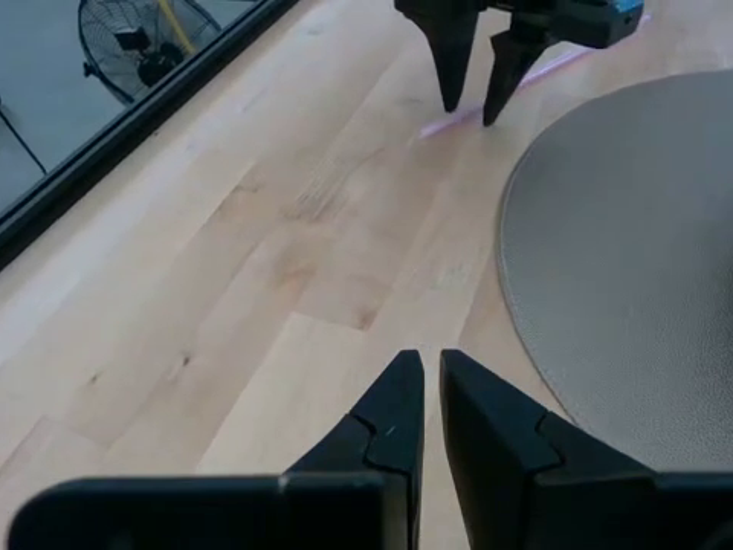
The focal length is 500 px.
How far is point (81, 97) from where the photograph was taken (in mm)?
2448

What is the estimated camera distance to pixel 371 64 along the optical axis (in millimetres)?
452

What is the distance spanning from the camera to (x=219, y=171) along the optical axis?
0.380m

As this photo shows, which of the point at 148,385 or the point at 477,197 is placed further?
the point at 477,197

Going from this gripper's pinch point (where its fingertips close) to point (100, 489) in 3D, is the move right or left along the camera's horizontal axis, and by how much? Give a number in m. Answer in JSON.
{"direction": "left", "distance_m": 0.032}

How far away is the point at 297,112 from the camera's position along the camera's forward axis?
16.45 inches

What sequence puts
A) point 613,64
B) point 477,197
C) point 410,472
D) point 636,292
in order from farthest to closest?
point 613,64
point 477,197
point 636,292
point 410,472

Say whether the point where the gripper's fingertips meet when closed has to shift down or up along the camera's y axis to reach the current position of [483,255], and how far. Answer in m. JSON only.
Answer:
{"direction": "up", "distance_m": 0.031}

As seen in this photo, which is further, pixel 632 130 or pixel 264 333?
pixel 632 130

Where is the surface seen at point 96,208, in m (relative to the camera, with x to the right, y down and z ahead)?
(-0.200, -0.049, 0.372)

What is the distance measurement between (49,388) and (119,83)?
1870 mm

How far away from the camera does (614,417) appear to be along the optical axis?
218 millimetres

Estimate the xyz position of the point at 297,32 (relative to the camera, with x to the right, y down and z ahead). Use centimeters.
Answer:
(-7.2, -25.2, 51.7)

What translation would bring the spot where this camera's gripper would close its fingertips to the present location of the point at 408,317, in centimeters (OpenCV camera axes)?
(1.0, 0.3, 16.0)

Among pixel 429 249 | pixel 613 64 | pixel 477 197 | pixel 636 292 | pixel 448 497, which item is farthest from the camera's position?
pixel 613 64

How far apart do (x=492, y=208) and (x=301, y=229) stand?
4.87 inches

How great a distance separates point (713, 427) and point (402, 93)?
0.324 metres

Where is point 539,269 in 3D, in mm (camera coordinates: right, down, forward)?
(98, -3, 277)

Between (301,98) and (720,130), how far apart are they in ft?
1.050

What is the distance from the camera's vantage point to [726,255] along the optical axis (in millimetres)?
265

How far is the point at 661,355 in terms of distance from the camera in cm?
23.3

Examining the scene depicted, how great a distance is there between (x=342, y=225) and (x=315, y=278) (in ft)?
0.151

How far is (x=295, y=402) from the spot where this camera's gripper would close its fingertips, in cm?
15.1

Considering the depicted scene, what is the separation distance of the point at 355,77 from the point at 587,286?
11.25 inches

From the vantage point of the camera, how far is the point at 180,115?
44.3 cm

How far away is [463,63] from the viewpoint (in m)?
0.350
